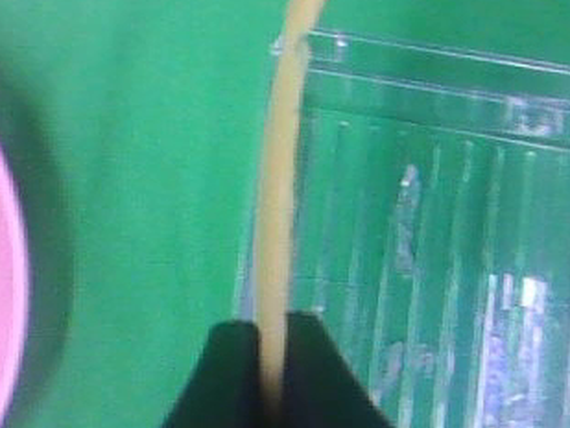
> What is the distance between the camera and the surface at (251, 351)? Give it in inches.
Close to 4.2 in.
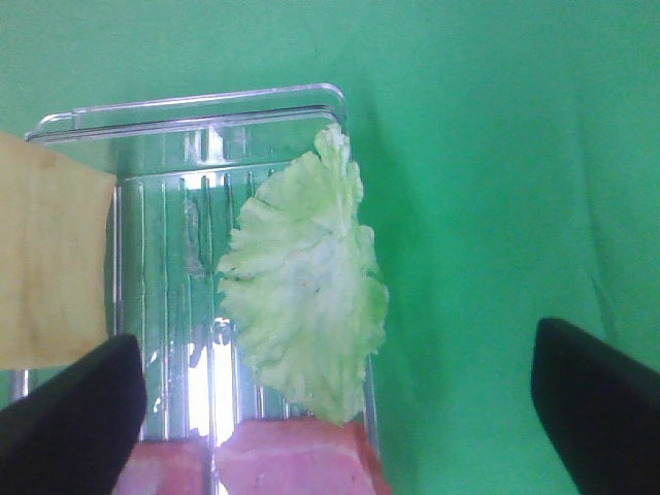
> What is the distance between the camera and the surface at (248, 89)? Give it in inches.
Close to 10.3 in.
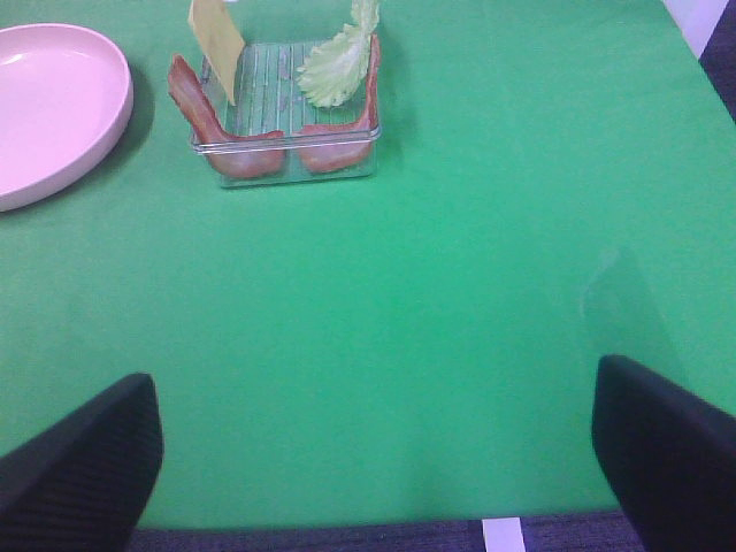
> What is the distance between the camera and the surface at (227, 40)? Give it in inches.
Close to 19.6 in.
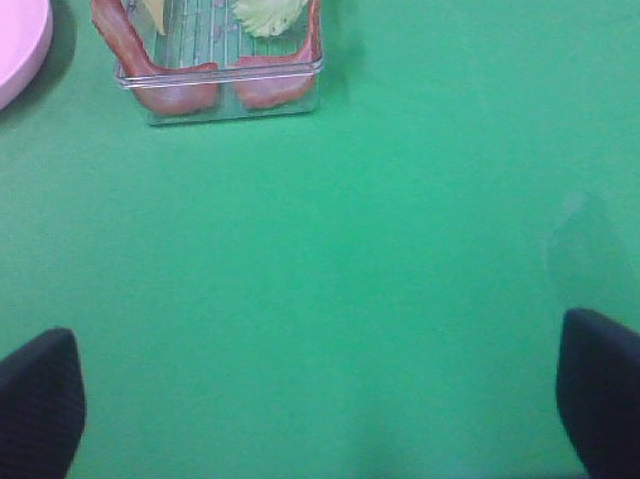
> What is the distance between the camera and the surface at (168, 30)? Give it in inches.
Close to 18.8 in.
